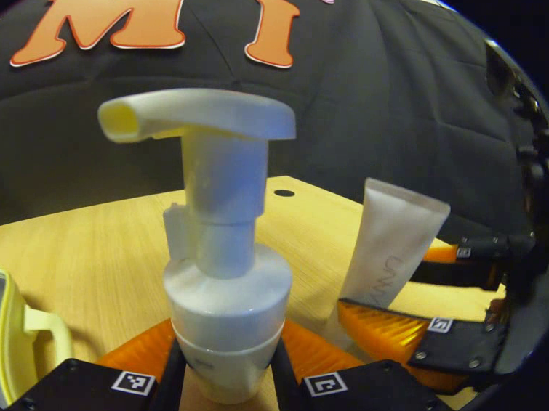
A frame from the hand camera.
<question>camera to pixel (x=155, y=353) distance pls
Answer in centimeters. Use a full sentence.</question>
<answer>Looking through the camera, pixel (x=155, y=353) is about 7.6 cm away.</answer>
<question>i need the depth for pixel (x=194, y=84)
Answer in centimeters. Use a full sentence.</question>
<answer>Pixel (x=194, y=84) lies at roughly 46.0 cm from the camera.</answer>
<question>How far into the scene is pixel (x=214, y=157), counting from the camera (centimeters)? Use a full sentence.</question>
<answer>Pixel (x=214, y=157) appears at a camera distance of 6.0 cm.</answer>
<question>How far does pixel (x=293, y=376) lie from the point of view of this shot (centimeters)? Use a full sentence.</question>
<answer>In this image, the depth of pixel (x=293, y=376) is roughly 7.1 cm.</answer>
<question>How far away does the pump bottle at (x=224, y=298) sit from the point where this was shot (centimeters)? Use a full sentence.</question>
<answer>The estimated depth of the pump bottle at (x=224, y=298) from the camera is 7.0 cm.</answer>
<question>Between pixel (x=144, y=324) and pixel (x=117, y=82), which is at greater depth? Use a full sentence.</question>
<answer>In this photo, of pixel (x=144, y=324) and pixel (x=117, y=82), the more distant one is pixel (x=117, y=82).</answer>
